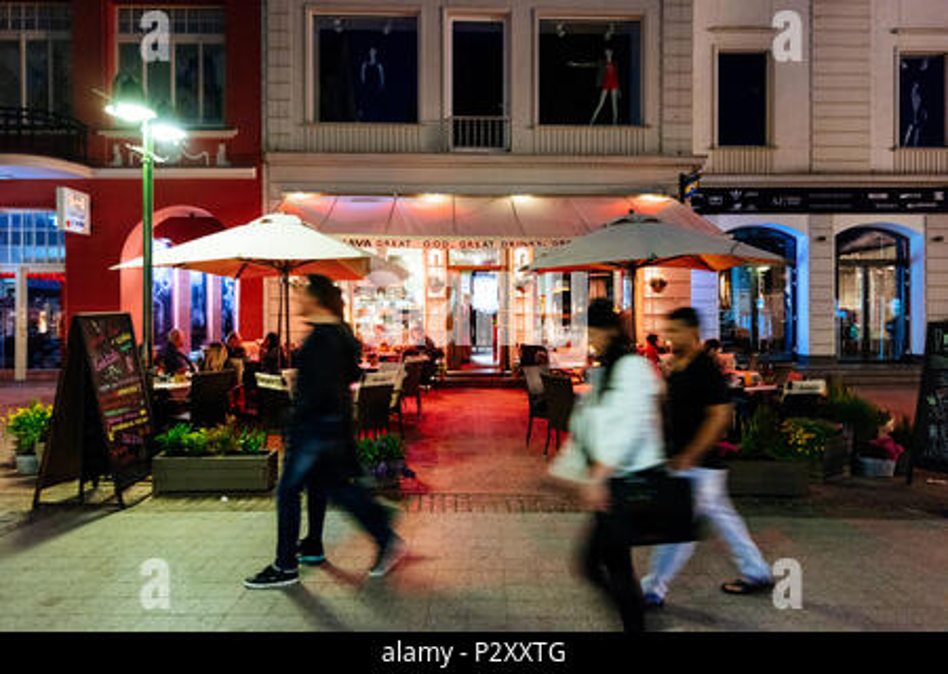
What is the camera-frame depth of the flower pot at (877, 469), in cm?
695.7
